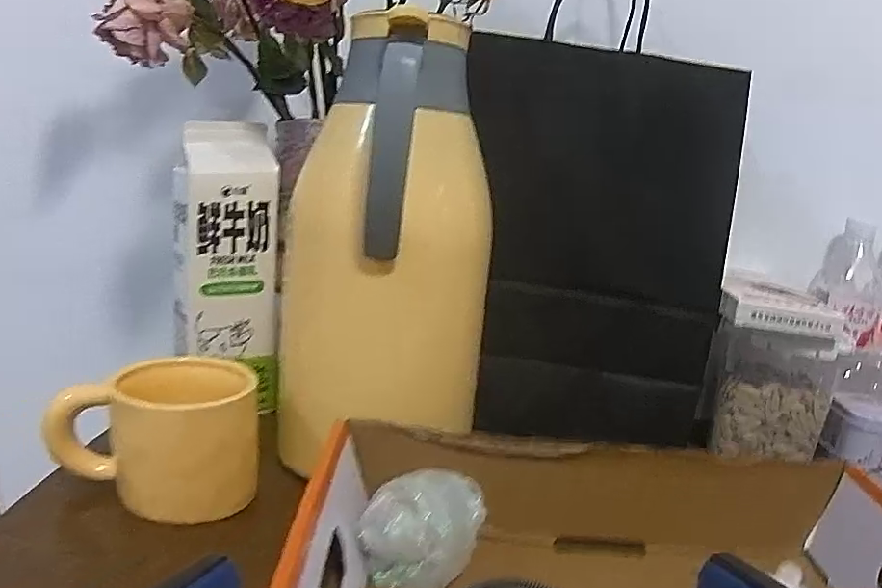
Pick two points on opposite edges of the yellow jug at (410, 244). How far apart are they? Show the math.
Physical size ≈ 12.9 cm
Edge pixels: (288, 235), (489, 250)
Size in the image = √((489 − 288)² + (250 − 235)²) = 202 px
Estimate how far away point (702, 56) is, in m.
0.601
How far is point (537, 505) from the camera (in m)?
0.424
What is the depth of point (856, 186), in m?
0.624
